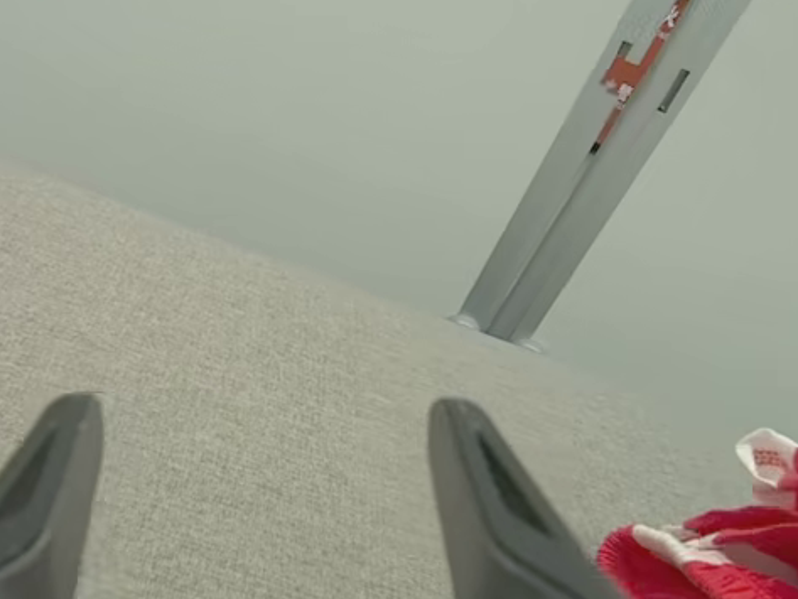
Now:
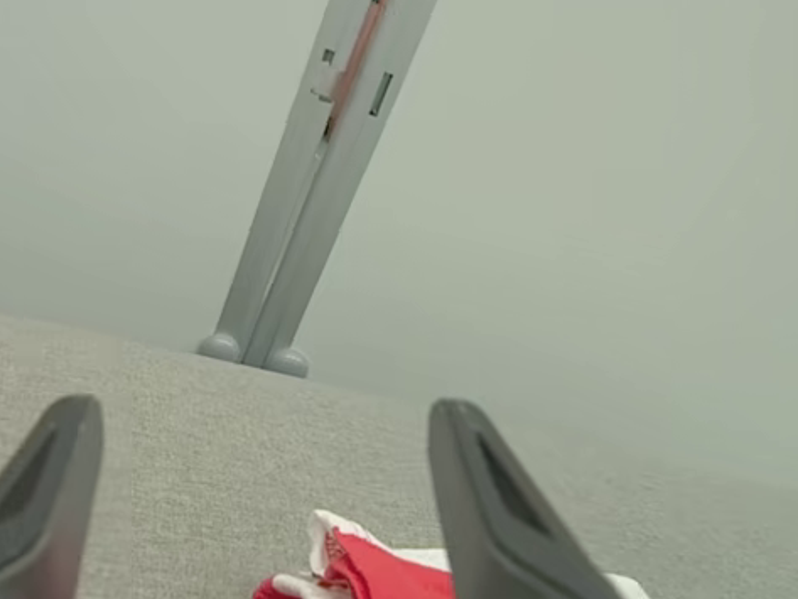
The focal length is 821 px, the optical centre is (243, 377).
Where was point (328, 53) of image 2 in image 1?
[624, 45]
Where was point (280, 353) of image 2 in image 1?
[521, 341]
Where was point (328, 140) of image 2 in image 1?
[609, 133]
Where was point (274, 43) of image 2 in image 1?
[570, 31]
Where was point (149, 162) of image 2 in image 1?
[423, 140]
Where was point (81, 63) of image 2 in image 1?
[375, 39]
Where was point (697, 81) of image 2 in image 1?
out of view
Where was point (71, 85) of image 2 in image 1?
[361, 60]
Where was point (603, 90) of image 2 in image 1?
out of view
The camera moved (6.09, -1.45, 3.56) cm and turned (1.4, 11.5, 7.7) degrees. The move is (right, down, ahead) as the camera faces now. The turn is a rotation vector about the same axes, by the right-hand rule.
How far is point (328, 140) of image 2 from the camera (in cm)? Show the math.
Same point in image 1: (609, 133)
Lens distortion: small
Corrected for the turn = (609, 133) rotated by (-1.4, -11.5, -7.7) degrees = (393, 136)
Parallax in x = 393 - 328 = 65 px
Pixels from centre = 393 - 243 = 150 px
Depth = (focal length × move right - pixels from centre × move ahead) / parallax = (821 × 6.09 - 150 × 3.56) / 65 = (4999.89 - 534) / 65 = 4465.89 / 65 = 68.7 cm
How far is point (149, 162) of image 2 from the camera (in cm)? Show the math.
Same point in image 1: (423, 140)
Lens distortion: small
Corrected for the turn = (423, 140) rotated by (-1.4, -11.5, -7.7) degrees = (224, 155)
Parallax in x = 224 - 149 = 75 px
Pixels from centre = 224 - 243 = -19 px
Depth = (focal length × move right - pixels from centre × move ahead) / parallax = (821 × 6.09 - (-19) × 3.56) / 75 = (4999.89 - (-67.64)) / 75 = 5067.53 / 75 = 67.6 cm
